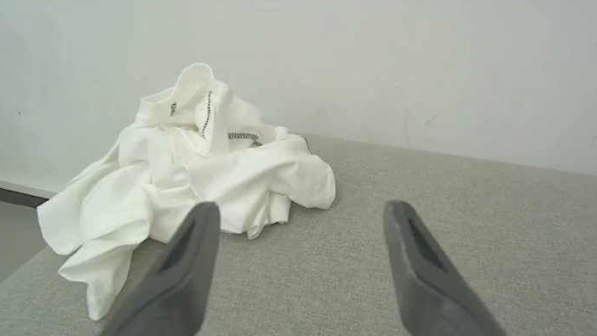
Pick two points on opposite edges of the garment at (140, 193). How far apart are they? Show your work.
Real size ≈ 23.8 cm
Endpoints: (45, 240), (280, 126)
Size in pixels = √((280 - 45)² + (240 - 126)²) = 261 px
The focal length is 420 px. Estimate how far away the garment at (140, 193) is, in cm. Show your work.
Distance from the camera = focal length · real size / size in pixels = 420 · 23.8 / 261 = 38.3 cm
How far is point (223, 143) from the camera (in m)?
0.375
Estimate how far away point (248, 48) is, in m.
0.687
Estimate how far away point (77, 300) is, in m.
0.305
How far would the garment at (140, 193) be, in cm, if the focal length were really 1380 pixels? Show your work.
Distance from the camera = focal length · real size / size in pixels = 1380 · 23.8 / 261 = 125.8 cm
